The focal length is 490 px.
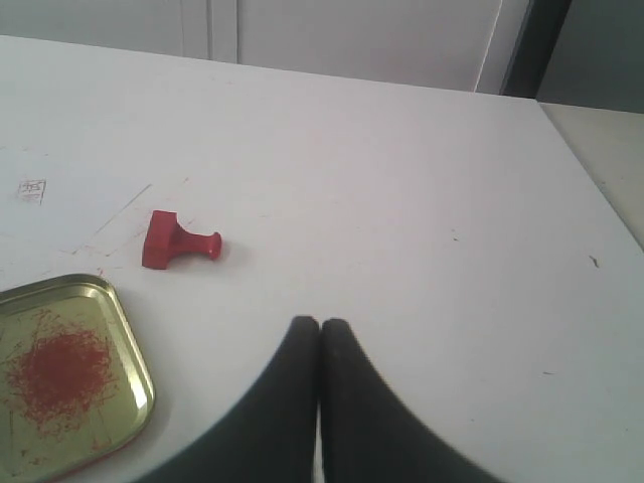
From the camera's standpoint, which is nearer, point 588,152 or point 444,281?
point 444,281

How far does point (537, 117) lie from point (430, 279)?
37.3 cm

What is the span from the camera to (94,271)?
354 millimetres

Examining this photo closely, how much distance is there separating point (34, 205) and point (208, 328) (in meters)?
0.197

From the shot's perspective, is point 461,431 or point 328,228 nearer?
point 461,431

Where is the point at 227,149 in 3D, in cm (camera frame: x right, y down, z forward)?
(-9.5, -7.3, 50.7)

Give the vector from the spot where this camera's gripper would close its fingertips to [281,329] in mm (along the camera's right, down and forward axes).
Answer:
(-25, 40, 207)

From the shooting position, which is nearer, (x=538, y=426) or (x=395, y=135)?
(x=538, y=426)

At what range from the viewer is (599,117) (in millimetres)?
677

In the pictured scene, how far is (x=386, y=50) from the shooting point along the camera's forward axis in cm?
87.3

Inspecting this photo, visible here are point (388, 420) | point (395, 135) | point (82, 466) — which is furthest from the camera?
point (395, 135)

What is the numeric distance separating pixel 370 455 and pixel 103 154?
47.5 centimetres

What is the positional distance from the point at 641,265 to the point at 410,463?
1.441 ft

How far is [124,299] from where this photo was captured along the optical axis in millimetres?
336

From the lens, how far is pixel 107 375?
288mm

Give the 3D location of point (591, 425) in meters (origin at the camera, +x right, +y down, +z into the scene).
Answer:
(0.158, 0.119, 0.292)

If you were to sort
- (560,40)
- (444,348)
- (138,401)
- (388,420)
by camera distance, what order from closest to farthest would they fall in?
1. (388,420)
2. (138,401)
3. (444,348)
4. (560,40)

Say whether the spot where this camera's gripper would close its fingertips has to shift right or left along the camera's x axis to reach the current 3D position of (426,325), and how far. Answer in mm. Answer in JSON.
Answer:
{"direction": "right", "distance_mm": 73}

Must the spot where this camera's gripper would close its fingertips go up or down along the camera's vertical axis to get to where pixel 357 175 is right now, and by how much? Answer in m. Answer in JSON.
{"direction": "up", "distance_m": 0.076}

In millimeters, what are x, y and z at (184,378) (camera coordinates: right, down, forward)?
(-80, 93, 292)

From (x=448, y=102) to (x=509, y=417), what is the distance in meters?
0.460

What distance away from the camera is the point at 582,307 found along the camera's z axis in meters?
0.370

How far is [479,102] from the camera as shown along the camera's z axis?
2.191 feet

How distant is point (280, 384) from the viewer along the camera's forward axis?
0.278 feet

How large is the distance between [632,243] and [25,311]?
48.0cm

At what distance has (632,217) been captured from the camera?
0.486 m

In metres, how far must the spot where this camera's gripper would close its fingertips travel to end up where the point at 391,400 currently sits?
0.043
